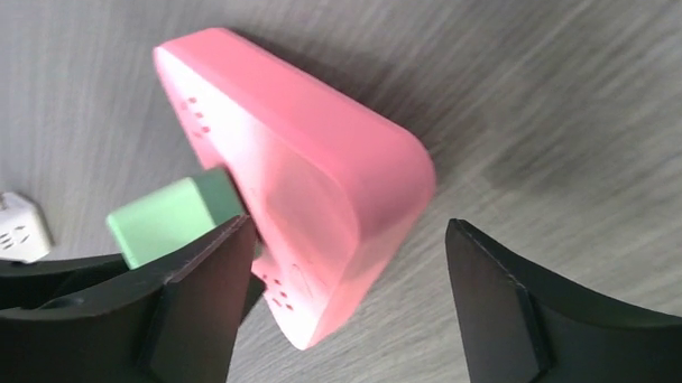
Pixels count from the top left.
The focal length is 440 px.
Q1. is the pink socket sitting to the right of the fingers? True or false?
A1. false

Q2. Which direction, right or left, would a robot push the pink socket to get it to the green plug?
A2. left

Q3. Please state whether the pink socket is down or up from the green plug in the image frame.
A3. up

